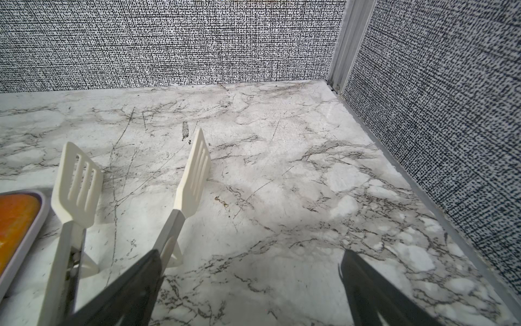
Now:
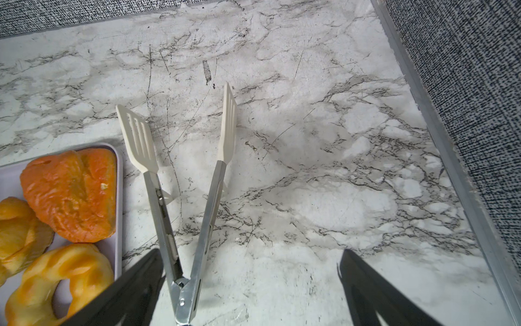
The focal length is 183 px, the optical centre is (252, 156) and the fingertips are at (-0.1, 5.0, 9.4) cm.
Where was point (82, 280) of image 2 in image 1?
out of view
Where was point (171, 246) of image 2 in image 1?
out of view
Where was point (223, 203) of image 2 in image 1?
[171, 279]
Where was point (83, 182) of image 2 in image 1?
out of view
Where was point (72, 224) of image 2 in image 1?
out of view
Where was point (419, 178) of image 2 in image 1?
[423, 245]
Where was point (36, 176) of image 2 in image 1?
out of view
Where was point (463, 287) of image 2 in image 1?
out of view
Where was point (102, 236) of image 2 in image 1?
out of view
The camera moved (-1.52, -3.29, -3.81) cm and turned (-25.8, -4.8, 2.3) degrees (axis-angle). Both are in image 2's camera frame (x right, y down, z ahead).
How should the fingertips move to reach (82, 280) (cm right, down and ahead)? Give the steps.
In image 1: out of view, so can't triangulate
Estimated depth ≈ 18.6 cm
Right of the camera ≈ -17.3 cm
Down from the camera ≈ 11.9 cm
From the fingertips = (right, down, depth) - fingertips = (-17.3, 11.9, 18.6) - (-0.1, 5.0, 9.4) = (-17.2, 6.9, 9.2) cm
Would closing now pinch that exact spot? no
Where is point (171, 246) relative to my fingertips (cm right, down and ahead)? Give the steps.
In image 1: out of view, so can't triangulate
Estimated depth ≈ 18.6 cm
Right of the camera ≈ -8.3 cm
Down from the camera ≈ 8.6 cm
From the fingertips = (right, down, depth) - fingertips = (-8.3, 8.6, 18.6) - (-0.1, 5.0, 9.4) = (-8.2, 3.6, 9.2) cm
Would closing now pinch that exact spot? no
